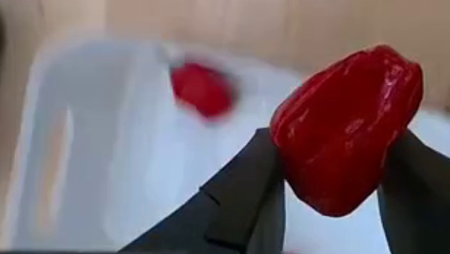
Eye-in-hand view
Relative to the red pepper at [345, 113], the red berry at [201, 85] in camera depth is farther.
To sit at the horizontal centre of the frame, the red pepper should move left.
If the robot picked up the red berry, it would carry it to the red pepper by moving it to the right in the frame.
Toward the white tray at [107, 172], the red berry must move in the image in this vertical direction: down.
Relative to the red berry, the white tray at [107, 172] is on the left in the image.
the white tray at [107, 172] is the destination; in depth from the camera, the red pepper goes farther
